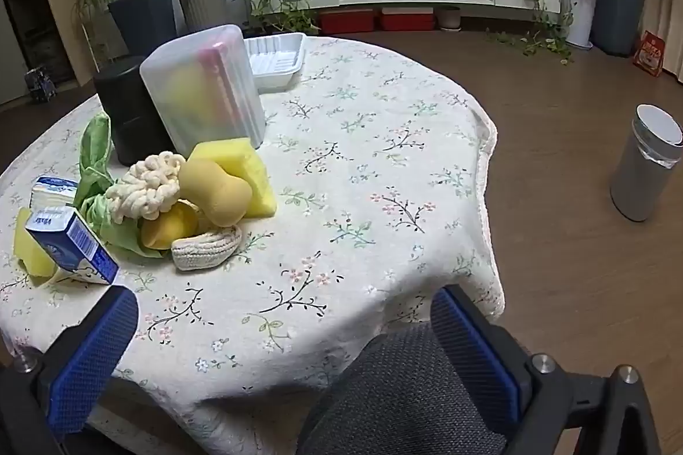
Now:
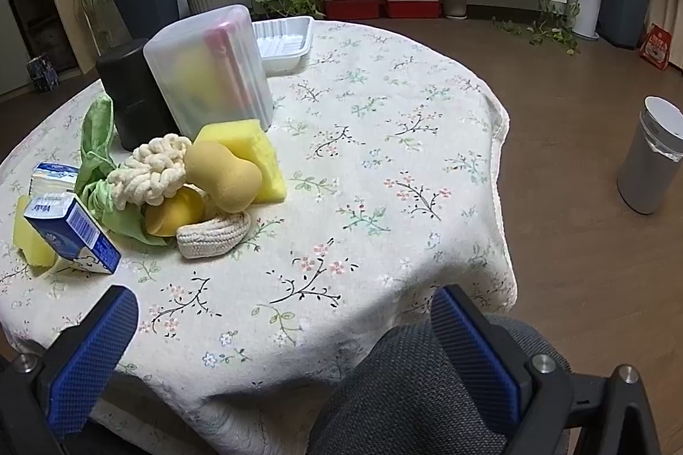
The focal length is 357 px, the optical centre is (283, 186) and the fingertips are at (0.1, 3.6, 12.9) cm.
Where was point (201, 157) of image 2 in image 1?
[194, 174]
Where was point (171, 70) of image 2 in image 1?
[166, 89]
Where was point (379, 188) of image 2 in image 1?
[366, 203]
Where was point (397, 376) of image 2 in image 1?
[378, 380]
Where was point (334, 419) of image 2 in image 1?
[320, 422]
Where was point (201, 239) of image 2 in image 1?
[194, 252]
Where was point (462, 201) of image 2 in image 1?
[446, 214]
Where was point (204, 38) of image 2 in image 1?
[198, 57]
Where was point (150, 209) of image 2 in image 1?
[146, 223]
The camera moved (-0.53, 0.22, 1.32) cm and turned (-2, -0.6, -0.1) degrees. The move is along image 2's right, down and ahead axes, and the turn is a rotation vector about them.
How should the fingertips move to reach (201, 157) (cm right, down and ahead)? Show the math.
Same point in image 1: (194, 174)
Lens distortion: small
Corrected for the turn = (194, 174) rotated by (2, 0.6, 0.1) degrees = (198, 161)
Parallax in y = 161 − 157 = 4 px, too small to triangulate
Depth by eye ≈ 24.0 cm
Right of the camera ≈ -5.7 cm
Down from the camera ≈ -2.0 cm
From the fingertips = (right, down, depth) − fingertips = (-5.7, -2.0, 24.0) − (0.1, 3.6, 12.9) = (-5.8, -5.6, 11.1) cm
Is that point where the fingertips would close? no
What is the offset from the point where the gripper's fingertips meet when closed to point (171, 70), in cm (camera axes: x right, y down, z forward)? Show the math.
Same point in image 1: (166, 89)
Lens distortion: small
Corrected for the turn = (166, 89) rotated by (2, 0.6, 0.1) degrees = (169, 76)
Parallax in y = 76 − 70 = 6 px, too small to triangulate
Depth by eye ≈ 32.4 cm
Right of the camera ≈ -11.0 cm
Down from the camera ≈ -11.4 cm
From the fingertips = (right, down, depth) − fingertips = (-11.0, -11.4, 32.4) − (0.1, 3.6, 12.9) = (-11.1, -15.0, 19.5) cm
Is that point where the fingertips would close? no
